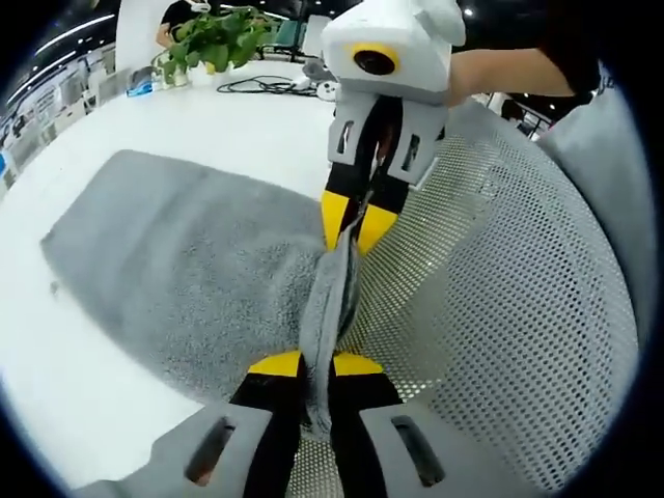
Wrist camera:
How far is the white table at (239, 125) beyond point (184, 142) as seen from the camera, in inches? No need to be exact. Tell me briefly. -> Around 2 inches, I think.
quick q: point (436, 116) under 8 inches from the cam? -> Yes
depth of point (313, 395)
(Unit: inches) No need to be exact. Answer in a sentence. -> It's 4 inches away.
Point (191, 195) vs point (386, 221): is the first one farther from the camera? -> Yes
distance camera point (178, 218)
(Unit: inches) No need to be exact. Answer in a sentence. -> Point (178, 218) sits about 6 inches away.
